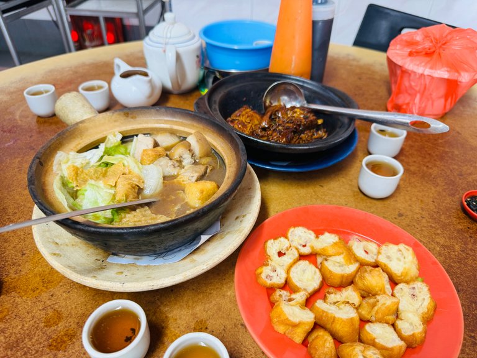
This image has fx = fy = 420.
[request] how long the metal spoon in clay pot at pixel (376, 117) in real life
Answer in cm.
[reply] 25.6
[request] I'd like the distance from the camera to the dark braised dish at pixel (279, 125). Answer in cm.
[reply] 59.6
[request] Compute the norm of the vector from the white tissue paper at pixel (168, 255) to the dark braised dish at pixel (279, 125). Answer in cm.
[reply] 26.6
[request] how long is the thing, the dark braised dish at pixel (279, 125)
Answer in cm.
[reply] 14.2
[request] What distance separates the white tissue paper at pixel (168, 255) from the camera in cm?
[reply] 42.3
